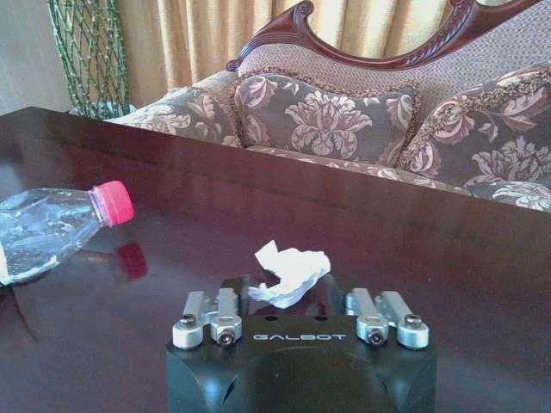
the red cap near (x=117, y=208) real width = 2 cm.
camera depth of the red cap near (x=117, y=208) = 25 cm.
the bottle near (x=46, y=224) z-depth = 22 cm.
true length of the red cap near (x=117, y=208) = 3 cm.
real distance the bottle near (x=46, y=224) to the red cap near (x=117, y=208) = 5 cm.
